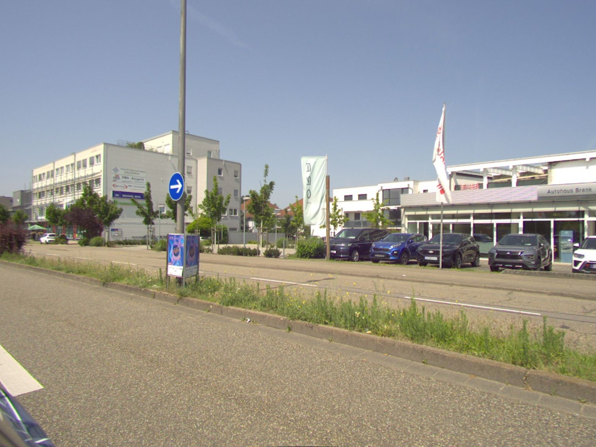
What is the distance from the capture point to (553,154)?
2460 cm

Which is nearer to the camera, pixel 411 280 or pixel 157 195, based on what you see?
pixel 411 280

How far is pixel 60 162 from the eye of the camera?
6716 centimetres

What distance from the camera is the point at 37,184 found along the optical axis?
7669cm

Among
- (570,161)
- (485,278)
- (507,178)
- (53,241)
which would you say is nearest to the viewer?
(485,278)

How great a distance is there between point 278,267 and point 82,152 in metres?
55.7

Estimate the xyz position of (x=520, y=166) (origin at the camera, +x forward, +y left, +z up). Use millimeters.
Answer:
(26974, -16387, 4069)

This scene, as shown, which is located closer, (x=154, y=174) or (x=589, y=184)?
(x=589, y=184)

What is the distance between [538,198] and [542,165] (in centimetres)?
718

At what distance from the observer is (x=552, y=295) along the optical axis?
31.8 feet

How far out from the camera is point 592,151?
76.2 feet

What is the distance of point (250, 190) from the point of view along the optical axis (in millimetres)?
23838

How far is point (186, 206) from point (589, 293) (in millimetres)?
26277

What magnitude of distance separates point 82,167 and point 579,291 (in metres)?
66.3

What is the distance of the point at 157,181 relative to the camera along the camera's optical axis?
60501 mm

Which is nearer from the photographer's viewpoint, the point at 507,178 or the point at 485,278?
the point at 485,278

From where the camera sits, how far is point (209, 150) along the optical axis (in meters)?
68.3

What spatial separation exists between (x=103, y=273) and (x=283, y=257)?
14.1 metres

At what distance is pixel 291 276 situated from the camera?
544 inches

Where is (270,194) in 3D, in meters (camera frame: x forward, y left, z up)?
(24.20, 1.77, 1.82)

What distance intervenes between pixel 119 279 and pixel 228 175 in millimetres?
58809

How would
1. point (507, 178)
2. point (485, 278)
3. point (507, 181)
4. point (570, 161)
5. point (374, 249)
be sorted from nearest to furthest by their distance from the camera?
point (485, 278), point (374, 249), point (570, 161), point (507, 181), point (507, 178)

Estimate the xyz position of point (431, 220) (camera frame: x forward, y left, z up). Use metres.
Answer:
(25.73, -9.33, 0.22)
